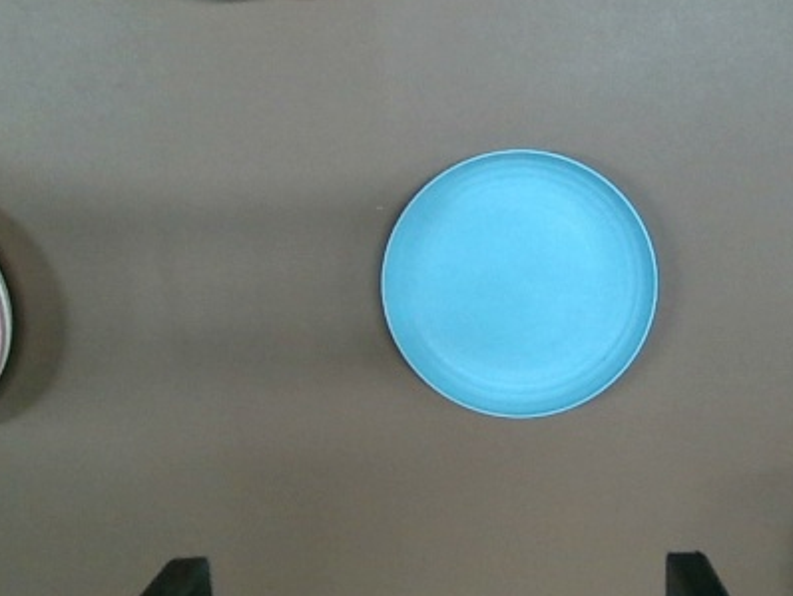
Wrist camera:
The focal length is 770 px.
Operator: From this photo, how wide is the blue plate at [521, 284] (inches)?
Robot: 8 inches.
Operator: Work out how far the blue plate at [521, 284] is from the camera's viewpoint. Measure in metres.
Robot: 0.57 metres.
